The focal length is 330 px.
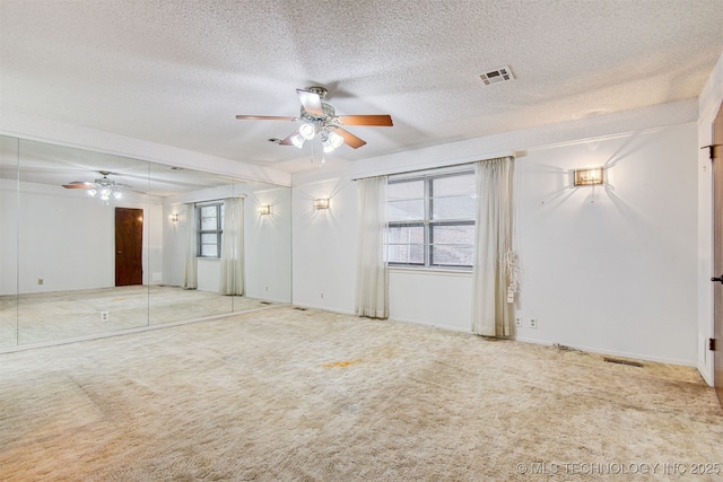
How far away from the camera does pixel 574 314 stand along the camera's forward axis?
12.5ft

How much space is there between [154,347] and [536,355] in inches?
172

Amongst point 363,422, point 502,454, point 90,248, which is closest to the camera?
point 502,454

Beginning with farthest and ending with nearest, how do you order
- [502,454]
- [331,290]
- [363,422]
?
[331,290] → [363,422] → [502,454]

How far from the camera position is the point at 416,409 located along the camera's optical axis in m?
2.43

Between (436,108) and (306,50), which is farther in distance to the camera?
(436,108)

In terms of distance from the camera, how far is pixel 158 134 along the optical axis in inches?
170

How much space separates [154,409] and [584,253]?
4427 millimetres

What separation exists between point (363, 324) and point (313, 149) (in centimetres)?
276

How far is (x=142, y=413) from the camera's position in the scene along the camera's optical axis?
2344 mm

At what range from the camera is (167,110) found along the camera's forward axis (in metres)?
3.50

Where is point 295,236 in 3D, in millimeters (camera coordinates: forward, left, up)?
(6602, 1332, 91)

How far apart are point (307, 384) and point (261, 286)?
379 cm

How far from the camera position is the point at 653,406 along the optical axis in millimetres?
2457

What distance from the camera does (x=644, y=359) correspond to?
11.2ft

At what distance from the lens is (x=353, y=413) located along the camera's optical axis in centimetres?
236

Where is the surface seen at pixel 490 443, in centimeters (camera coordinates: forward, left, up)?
(201, -79, -124)

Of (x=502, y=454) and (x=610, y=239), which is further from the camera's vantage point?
(x=610, y=239)

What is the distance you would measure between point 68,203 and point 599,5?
228 inches

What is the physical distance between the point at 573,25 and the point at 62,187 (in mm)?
5611

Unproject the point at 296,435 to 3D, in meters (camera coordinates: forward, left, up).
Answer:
(2.10, 0.42, -1.24)

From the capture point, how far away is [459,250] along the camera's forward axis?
4.73m

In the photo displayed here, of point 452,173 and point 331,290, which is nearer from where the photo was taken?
point 452,173
